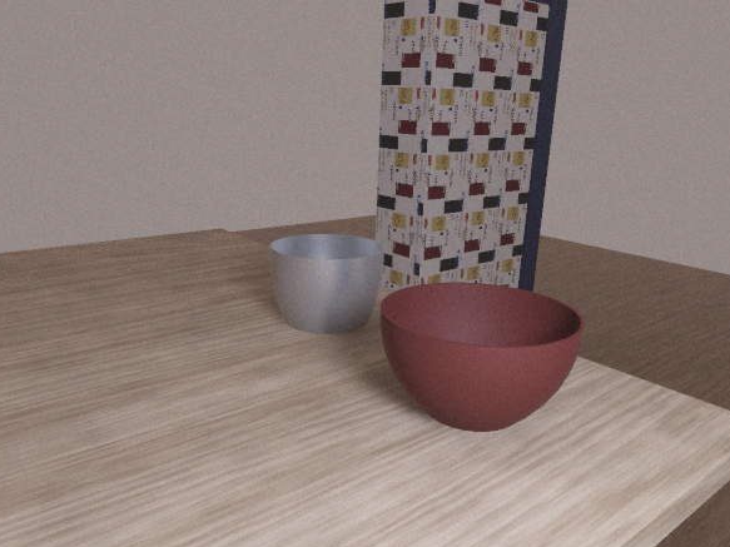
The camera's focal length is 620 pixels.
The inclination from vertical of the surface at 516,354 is 0 degrees.
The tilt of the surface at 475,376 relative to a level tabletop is 81 degrees.
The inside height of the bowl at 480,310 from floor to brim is 8.2 cm.
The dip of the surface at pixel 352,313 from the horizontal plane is 74 degrees.
